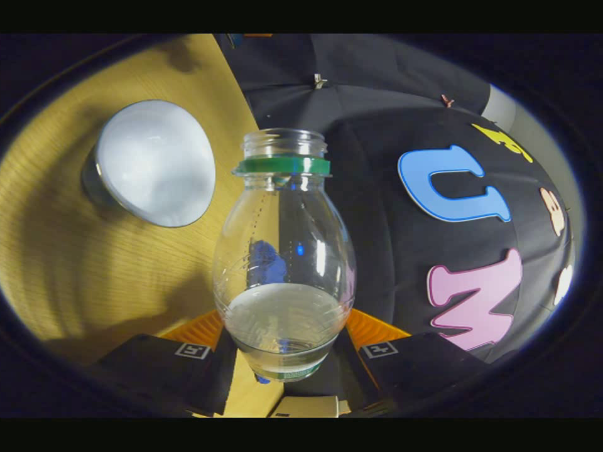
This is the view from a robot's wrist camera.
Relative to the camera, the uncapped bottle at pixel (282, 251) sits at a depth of 7.7 cm.
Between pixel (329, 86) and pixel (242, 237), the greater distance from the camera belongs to pixel (329, 86).
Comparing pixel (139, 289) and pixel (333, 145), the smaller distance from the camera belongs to pixel (139, 289).
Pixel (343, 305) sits 8.9 cm from the camera.
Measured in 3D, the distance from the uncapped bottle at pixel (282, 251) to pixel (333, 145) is 53.5 cm.
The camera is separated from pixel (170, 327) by 10.0 cm.
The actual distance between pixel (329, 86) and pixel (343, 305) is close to 64.2 cm.
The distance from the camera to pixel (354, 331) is 9.4 cm.
